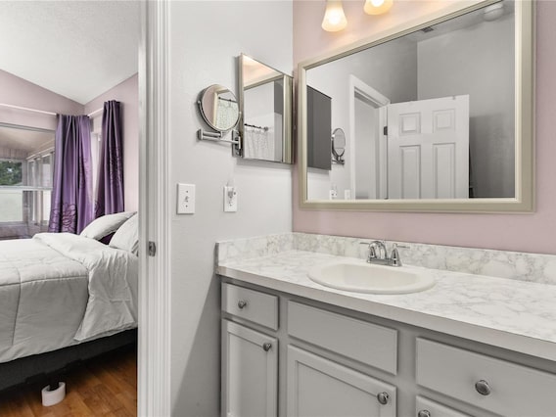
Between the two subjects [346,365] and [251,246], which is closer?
[346,365]

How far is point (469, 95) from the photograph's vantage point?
1.18 m

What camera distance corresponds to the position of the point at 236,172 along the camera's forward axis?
1429mm

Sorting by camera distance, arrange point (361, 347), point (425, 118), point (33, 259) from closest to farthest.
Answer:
point (361, 347)
point (425, 118)
point (33, 259)

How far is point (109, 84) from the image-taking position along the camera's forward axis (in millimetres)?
3709

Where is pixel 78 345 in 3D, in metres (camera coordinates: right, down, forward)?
(-1.15, 0.79, 1.87)

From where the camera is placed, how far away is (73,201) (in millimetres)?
4057

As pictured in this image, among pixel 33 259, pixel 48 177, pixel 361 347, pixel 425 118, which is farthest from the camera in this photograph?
pixel 48 177

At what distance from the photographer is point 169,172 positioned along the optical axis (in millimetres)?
1194

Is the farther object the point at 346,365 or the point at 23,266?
the point at 23,266

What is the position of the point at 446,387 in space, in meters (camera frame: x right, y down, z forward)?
(0.41, 0.43, 0.76)

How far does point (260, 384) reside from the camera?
3.90 ft

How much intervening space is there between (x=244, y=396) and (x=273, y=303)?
428 millimetres

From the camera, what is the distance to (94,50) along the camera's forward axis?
3053mm

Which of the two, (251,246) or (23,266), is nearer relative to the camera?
(251,246)

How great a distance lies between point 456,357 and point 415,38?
1216mm

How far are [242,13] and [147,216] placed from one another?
1013 mm

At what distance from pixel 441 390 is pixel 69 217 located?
4.43m

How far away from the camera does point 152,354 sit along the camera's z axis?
1.23 metres

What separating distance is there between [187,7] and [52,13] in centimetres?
214

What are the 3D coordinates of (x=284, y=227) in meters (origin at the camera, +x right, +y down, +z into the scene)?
(0.04, 0.10, 1.70)

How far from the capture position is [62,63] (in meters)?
3.41

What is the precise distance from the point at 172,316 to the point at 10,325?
1027 mm
